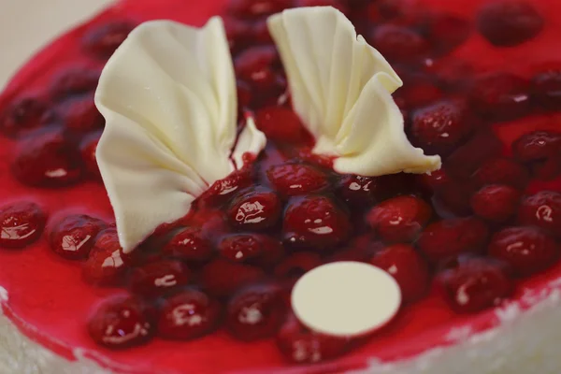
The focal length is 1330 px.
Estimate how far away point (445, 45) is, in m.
0.476
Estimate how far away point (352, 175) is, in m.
0.412
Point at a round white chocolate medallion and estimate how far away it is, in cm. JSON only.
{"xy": [346, 298], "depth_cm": 37.7}
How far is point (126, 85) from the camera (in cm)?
41.9
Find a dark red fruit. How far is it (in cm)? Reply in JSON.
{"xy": [475, 285], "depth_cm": 37.1}
